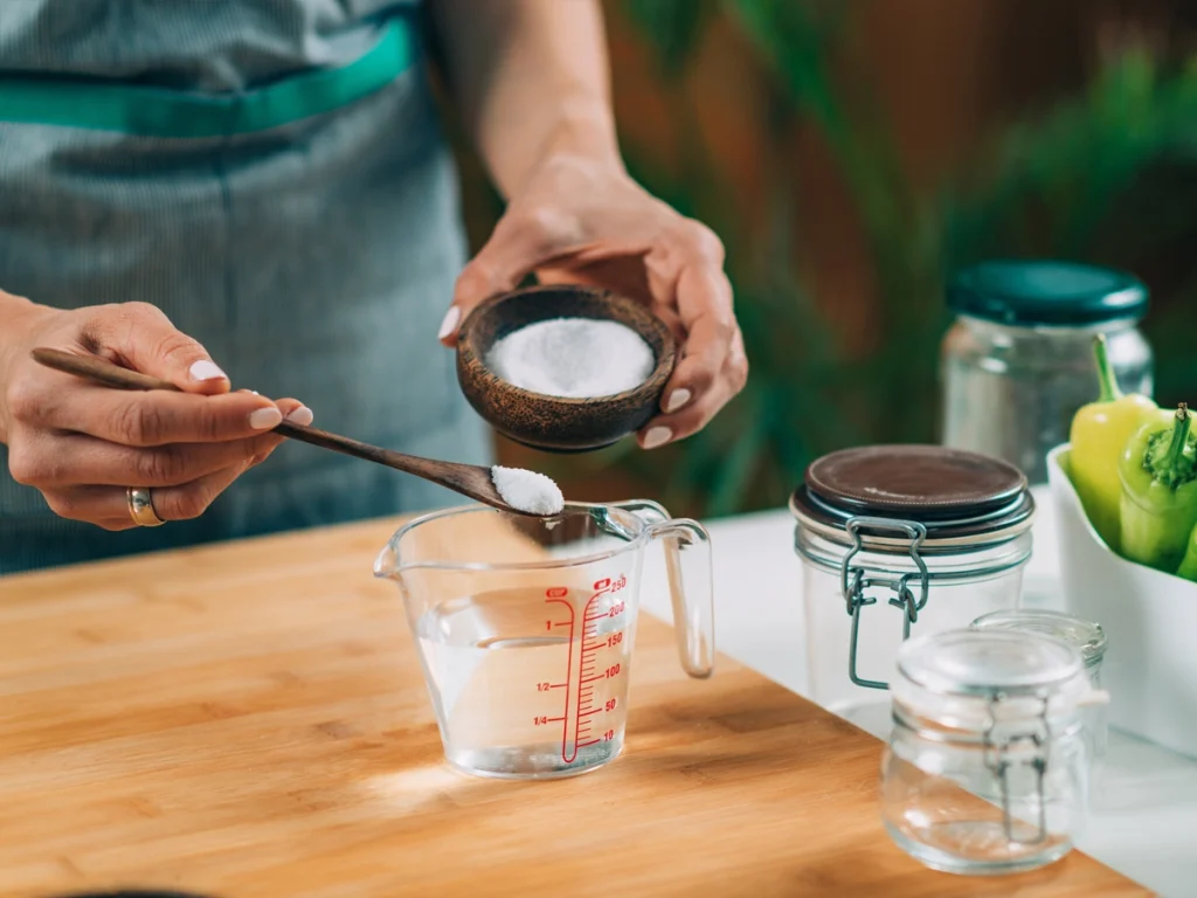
the glass clamp jar near (900, 560) aperture needed (centimetres) = 11.0
the glass jar with dark green lid near (1036, 353) aperture needed (centimetres) = 8.8
the glass measuring cup aperture needed (centimetres) = 11.2
the dark wooden bowl aperture needed (centimetres) = 8.5
further back: the glass jar with dark green lid near (1036, 353) or the jar glass lid near (917, 491) = glass jar with dark green lid
true length of the wooden spoon (centimetres) = 19.2
